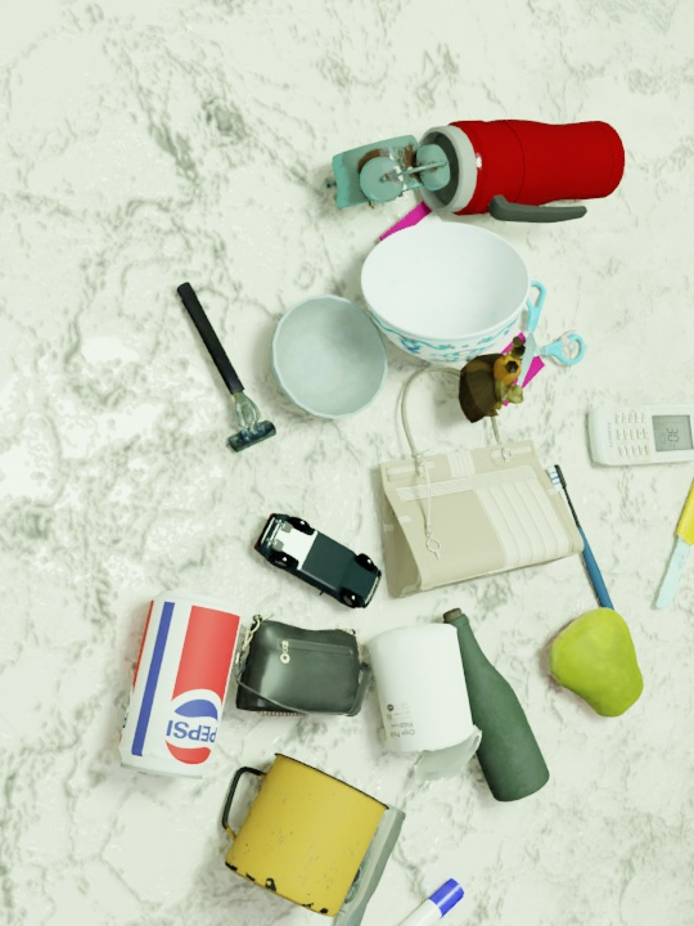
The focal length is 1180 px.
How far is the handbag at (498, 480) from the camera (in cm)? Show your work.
Edges: (427, 369), (427, 591)
True size parallel to the image plane: about 20.2 cm
Size in the image = 591 - 369 = 222 px
Depth = focal length * true size / size in the image = 1180 * 20.2 / 222 = 107.4 cm
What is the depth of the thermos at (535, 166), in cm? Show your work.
Edges: (421, 143), (620, 136)
True size parallel to the image plane: about 18.8 cm
Size in the image = sqrt((620 - 421)^2 + (143 - 136)^2) = 199 px
Depth = focal length * true size / size in the image = 1180 * 18.8 / 199 = 111.5 cm
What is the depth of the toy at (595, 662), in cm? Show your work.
Edges: (603, 607), (603, 716)
True size parallel to the image plane: about 10.4 cm
Size in the image = 716 - 607 = 109 px
Depth = focal length * true size / size in the image = 1180 * 10.4 / 109 = 112.6 cm
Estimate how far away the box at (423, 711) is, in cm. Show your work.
Edges: (405, 626), (440, 776)
True size parallel to the image plane: about 13.1 cm
Size in the image = sqrt((440 - 405)^2 + (776 - 626)^2) = 154 px
Depth = focal length * true size / size in the image = 1180 * 13.1 / 154 = 100.4 cm
